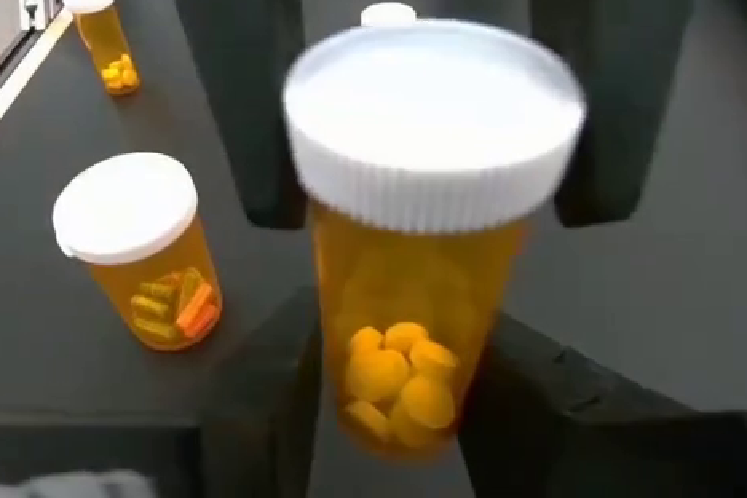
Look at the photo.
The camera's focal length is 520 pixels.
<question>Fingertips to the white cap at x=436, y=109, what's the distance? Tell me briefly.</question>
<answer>I'd put it at 68 millimetres.</answer>
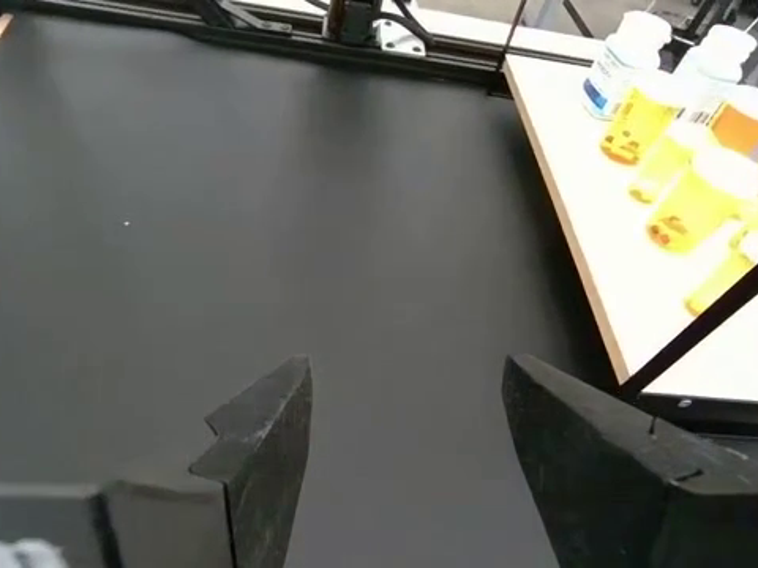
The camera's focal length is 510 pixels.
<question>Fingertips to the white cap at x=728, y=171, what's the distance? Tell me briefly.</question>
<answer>I'd put it at 340 millimetres.</answer>
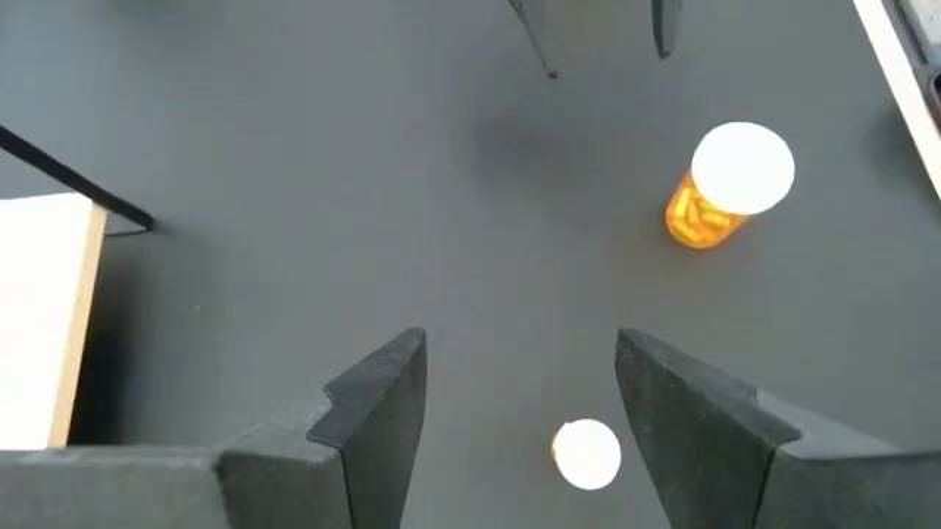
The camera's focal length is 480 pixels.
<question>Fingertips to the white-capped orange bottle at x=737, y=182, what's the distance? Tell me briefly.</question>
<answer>I'd put it at 180 millimetres.</answer>
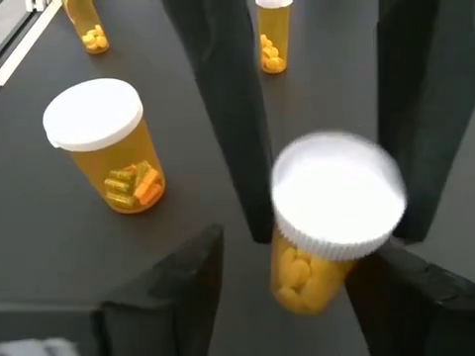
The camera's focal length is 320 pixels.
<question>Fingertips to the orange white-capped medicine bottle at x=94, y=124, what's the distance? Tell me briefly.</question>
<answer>I'd put it at 100 millimetres.</answer>
